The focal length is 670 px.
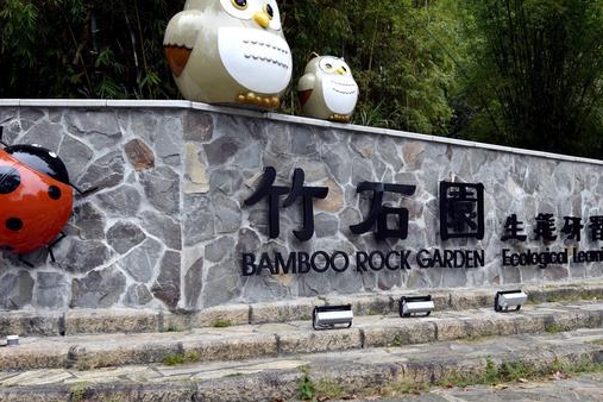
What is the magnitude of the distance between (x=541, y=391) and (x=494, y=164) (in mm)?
3742

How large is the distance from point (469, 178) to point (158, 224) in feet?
11.1

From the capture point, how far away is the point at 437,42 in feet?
34.8

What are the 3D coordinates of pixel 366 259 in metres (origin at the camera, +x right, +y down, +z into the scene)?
(0.62, 0.55, 6.22)

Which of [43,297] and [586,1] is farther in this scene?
[586,1]

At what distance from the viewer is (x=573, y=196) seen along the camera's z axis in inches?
313

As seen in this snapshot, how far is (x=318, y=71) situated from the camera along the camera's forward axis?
20.9ft

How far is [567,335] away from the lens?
5.23 metres

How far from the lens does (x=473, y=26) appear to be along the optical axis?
12.7 meters

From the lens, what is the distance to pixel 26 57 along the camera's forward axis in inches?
271

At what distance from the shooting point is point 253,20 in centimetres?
546

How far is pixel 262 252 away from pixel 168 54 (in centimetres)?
176

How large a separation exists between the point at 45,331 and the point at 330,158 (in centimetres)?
268

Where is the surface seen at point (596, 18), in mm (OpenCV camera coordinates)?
(5306, -3296, 11457)

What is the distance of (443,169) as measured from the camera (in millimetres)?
6872

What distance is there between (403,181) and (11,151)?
341 cm

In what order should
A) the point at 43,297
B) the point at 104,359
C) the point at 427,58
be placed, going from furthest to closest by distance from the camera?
1. the point at 427,58
2. the point at 43,297
3. the point at 104,359

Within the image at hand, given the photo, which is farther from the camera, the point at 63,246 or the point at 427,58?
the point at 427,58

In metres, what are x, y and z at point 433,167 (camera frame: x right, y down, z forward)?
(1.38, -0.35, 6.81)

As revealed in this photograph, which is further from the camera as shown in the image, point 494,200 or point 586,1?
point 586,1

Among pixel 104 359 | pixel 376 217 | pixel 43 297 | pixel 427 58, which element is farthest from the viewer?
pixel 427 58

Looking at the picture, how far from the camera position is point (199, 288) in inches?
210

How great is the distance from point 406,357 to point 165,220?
2.16 meters
